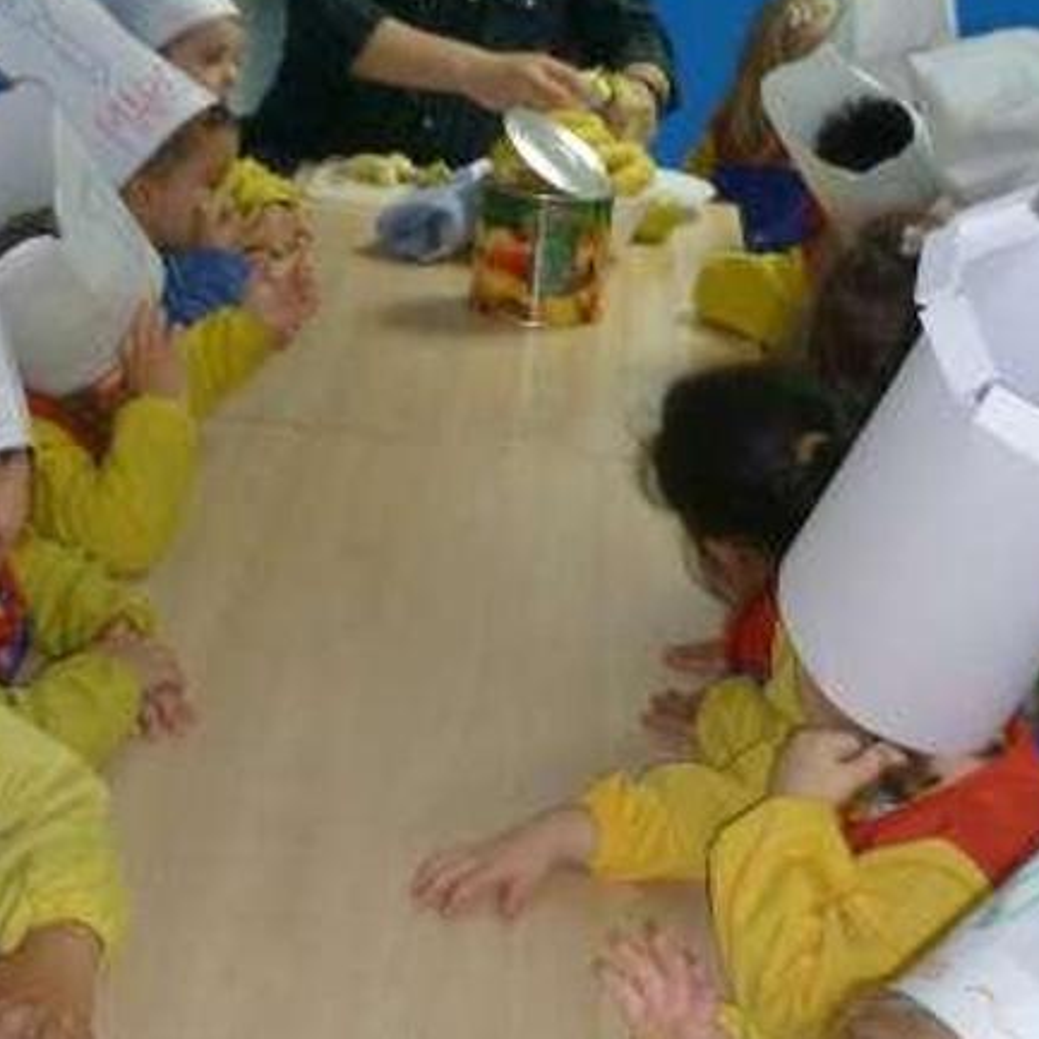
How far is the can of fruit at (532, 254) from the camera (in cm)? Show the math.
Edge pixels: (540, 189), (541, 328)
Real size ≈ 11.4 cm
Apparent size = √((541 - 540)² + (328 - 189)²) = 139 px
Focal length ≈ 1910 px
Depth = focal length × real size / apparent size = 1910 × 11.4 / 139 = 156.6 cm
